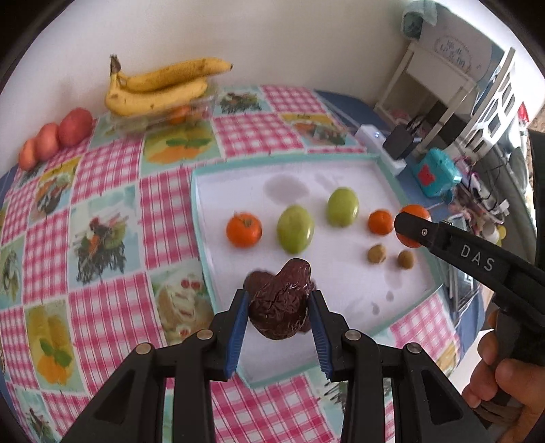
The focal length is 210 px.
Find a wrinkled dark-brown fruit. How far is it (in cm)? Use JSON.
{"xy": [281, 306], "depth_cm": 10.7}
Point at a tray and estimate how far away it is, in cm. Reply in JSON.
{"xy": [203, 217], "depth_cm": 21.9}
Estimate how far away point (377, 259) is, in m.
0.228
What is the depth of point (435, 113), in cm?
53.0
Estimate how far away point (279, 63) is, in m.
0.342
